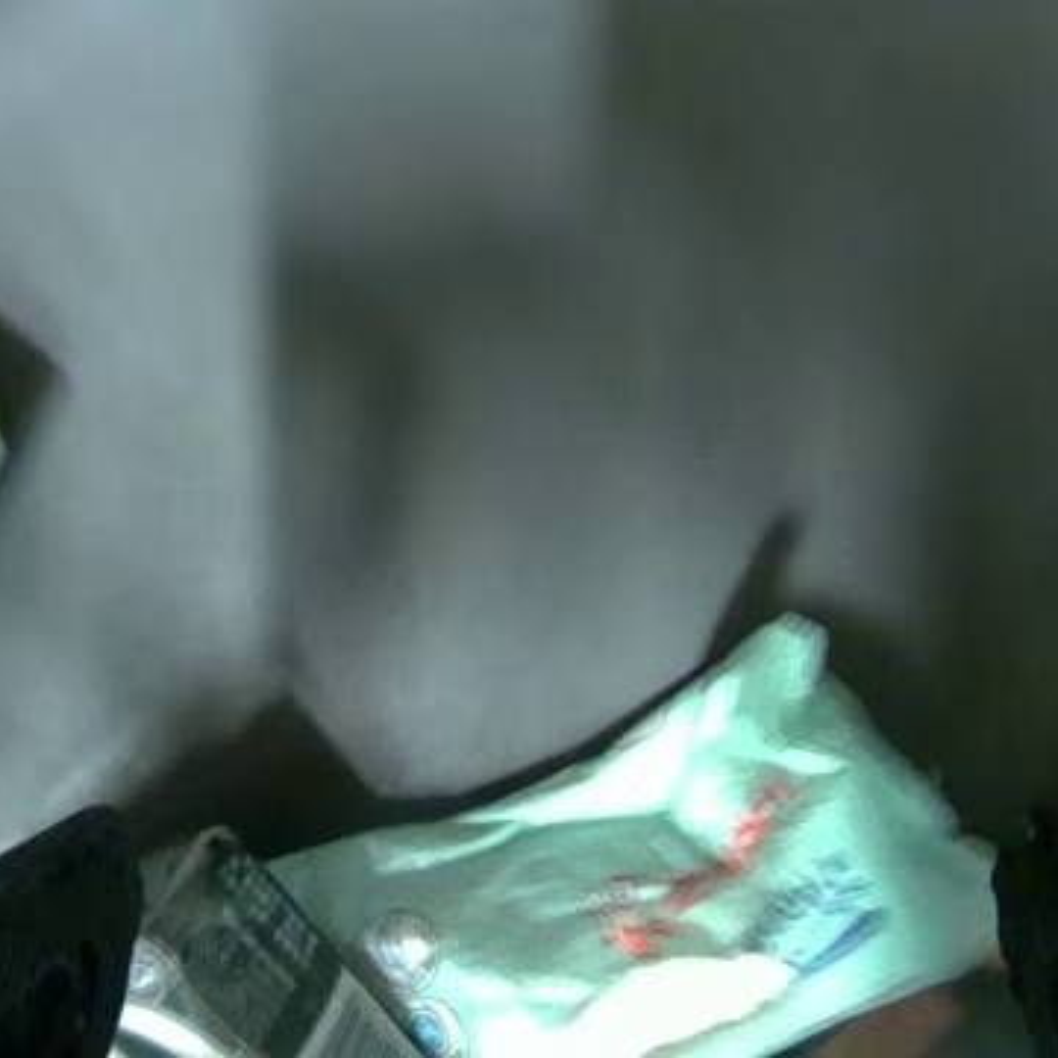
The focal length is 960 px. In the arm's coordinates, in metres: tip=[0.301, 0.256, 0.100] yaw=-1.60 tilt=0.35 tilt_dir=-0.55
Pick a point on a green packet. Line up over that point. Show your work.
Green packet: at (718, 891)
Spot straight below the gripper: (477, 651)
Gap right in the picture: about 0.040 m
Gap up in the picture: about -0.040 m
Picture right, in the arm's axes = (cos(yaw), sin(yaw)) = (cos(-1.60), sin(-1.60)) = (-0.029, -1.000)
Picture up, in the arm's axes = (-sin(yaw), cos(yaw)) = (1.000, -0.029)
Move = gap right * picture right + gap up * picture up = 0.040 * (-0.029, -1.000) + (-0.040) * (1.000, -0.029) = (-0.041, -0.039) m
New position = tip + move = (0.301, 0.256) + (-0.041, -0.039) = (0.260, 0.217) m
Length of the move = sqrt((-0.041)^2 + (-0.039)^2) = 0.057 m
Lined up already (within 0.02 m)? 0.057 >= 0.02, so no
